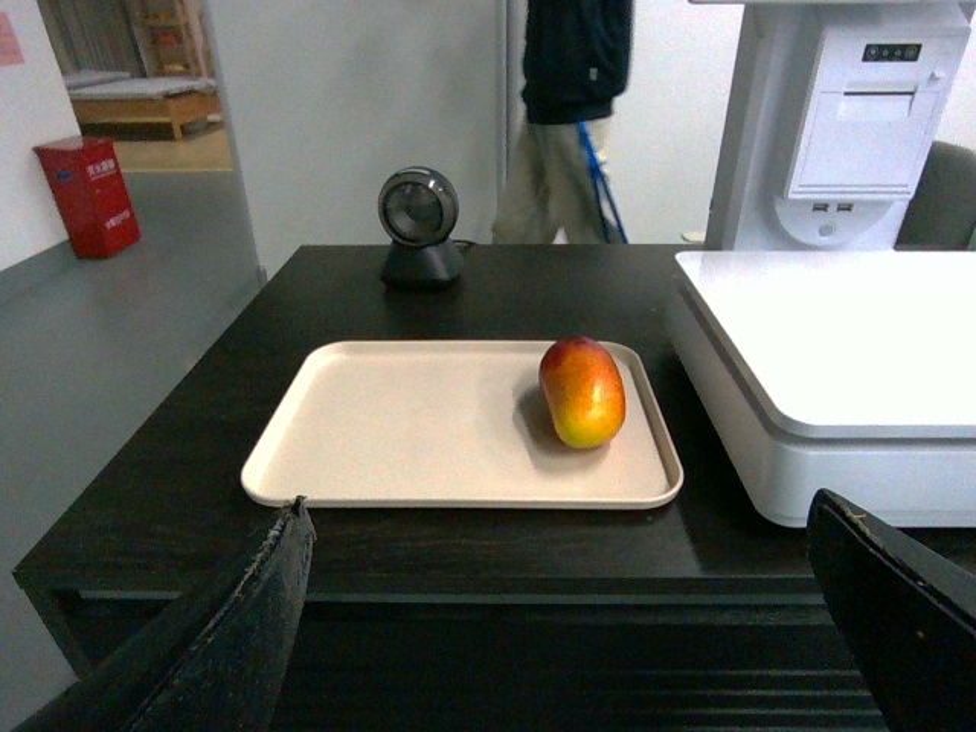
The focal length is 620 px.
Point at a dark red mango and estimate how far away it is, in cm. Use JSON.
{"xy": [580, 391], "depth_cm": 44.0}
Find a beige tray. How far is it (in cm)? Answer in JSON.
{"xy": [398, 429], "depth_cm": 48.5}
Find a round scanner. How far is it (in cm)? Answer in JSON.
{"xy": [420, 227], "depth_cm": 71.1}
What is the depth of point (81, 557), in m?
0.38
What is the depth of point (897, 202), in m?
0.62
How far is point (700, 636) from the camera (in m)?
0.37
